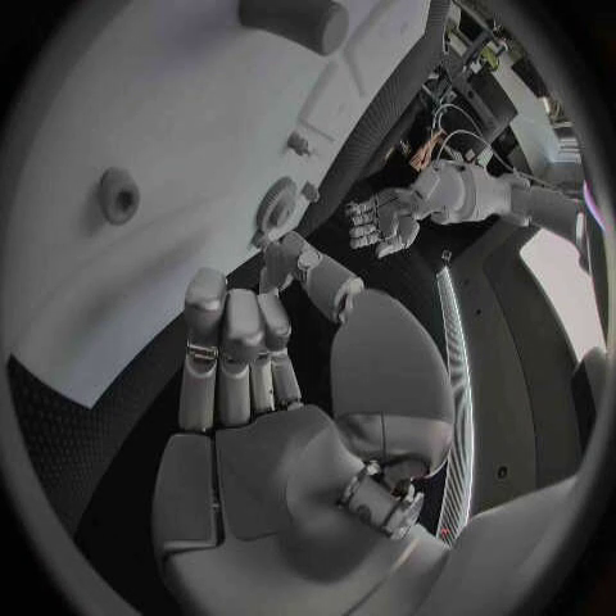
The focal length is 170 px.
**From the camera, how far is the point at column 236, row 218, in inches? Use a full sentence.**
Looking through the camera, the point at column 236, row 218 is about 5.9in away.

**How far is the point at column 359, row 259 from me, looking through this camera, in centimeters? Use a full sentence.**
The point at column 359, row 259 appears at a camera distance of 122.4cm.

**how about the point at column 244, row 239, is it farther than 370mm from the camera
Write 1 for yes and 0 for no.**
0

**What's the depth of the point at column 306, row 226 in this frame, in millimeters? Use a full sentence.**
The point at column 306, row 226 appears at a camera distance of 440mm.

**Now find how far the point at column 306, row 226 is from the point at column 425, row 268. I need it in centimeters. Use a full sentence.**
The direct distance between the point at column 425, row 268 and the point at column 306, row 226 works out to 218.0cm.

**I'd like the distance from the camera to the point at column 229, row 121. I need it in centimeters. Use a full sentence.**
The point at column 229, row 121 is at a depth of 6.8cm.

